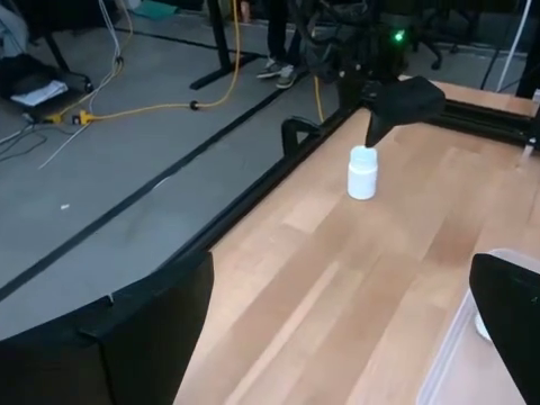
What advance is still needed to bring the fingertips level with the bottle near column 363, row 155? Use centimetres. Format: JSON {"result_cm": 39.4}
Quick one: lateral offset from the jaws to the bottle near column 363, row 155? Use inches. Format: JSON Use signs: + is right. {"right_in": 3.1}
